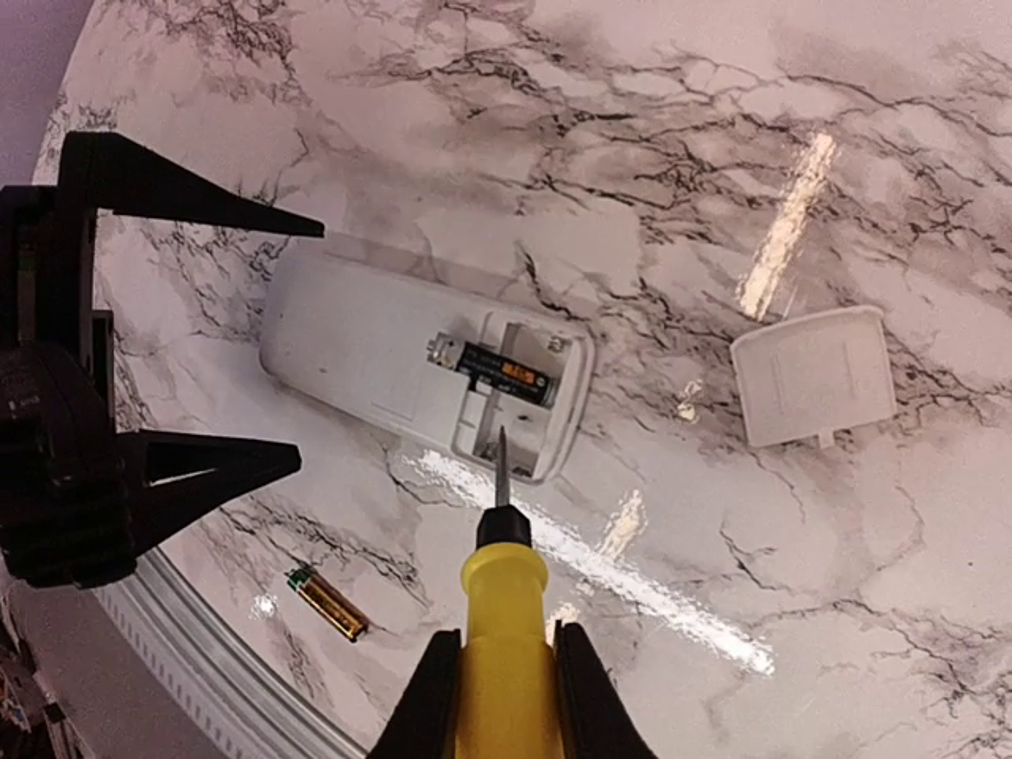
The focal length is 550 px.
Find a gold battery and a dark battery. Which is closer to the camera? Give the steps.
Gold battery: pixel (307, 584), depth ≈ 22.6 cm
Dark battery: pixel (483, 364), depth ≈ 16.4 cm
Comparison: 16.4 < 22.6
Answer: dark battery
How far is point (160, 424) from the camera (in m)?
0.28
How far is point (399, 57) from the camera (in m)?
0.20
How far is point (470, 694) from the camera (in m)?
0.08
